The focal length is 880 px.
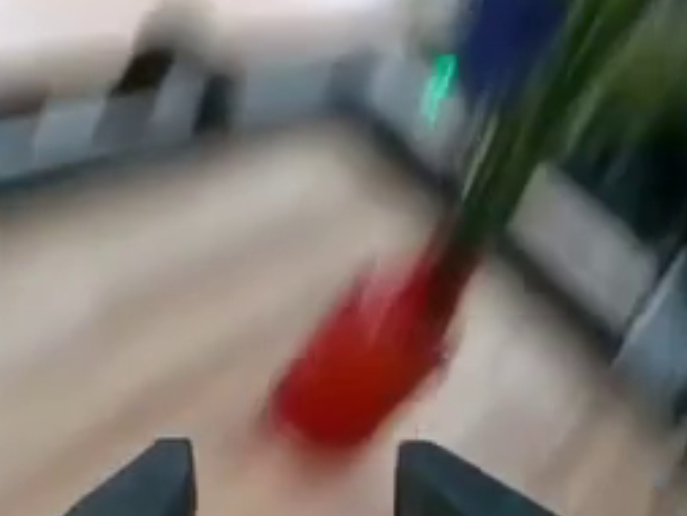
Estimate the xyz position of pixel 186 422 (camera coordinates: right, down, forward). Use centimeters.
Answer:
(-7.6, 7.9, 41.2)

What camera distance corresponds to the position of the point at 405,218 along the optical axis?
674 mm

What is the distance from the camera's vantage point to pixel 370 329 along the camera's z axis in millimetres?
402

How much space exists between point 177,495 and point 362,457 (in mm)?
386

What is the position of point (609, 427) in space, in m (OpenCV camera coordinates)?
(0.178, 0.116, 0.617)

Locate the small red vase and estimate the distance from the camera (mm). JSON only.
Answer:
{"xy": [362, 354], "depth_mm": 405}

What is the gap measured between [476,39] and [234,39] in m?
0.47

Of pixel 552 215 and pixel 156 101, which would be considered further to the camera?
pixel 552 215

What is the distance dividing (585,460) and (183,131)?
1.094 ft

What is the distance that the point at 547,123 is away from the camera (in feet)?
1.10

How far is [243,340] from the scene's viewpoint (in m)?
0.48

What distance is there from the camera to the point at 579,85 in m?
0.33

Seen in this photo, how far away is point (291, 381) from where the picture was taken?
0.43m

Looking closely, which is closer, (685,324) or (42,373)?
(42,373)

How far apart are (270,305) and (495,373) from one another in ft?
0.55

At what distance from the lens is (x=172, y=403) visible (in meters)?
0.41

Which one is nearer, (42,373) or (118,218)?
(42,373)

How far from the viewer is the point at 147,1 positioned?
2.332ft
